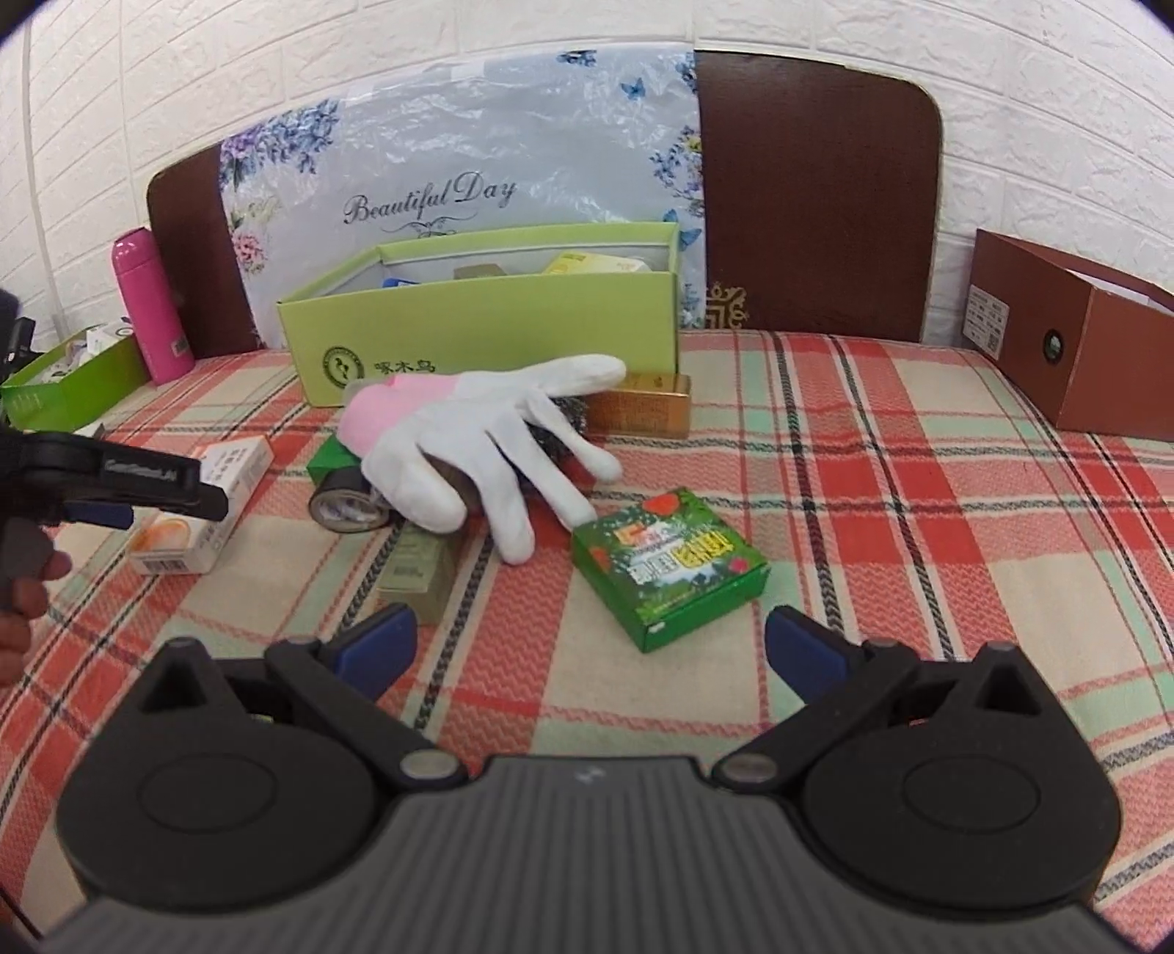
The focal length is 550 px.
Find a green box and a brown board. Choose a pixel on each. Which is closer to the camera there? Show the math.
Green box: at (666, 564), depth ~ 21.1 cm
Brown board: at (821, 157), depth ~ 35.9 cm
Compare the depths: 21.1 < 35.9
Closer to the camera: green box
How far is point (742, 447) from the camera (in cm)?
30.6
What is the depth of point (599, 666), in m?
0.196
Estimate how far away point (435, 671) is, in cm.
19.6
